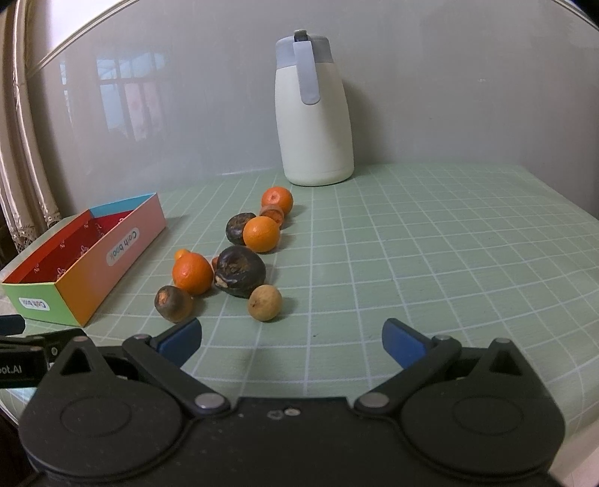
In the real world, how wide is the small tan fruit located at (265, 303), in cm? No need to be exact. About 3 cm across.
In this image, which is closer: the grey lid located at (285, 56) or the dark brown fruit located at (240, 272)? The dark brown fruit is nearer the lens.
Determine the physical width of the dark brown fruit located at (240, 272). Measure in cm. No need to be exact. Probably around 4 cm.
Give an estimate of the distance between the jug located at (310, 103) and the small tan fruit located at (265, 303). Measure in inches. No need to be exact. Close to 11 in.
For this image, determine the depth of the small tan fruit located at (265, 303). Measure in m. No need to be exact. It's about 0.19 m away.
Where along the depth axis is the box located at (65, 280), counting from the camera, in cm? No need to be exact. Its depth is about 20 cm.
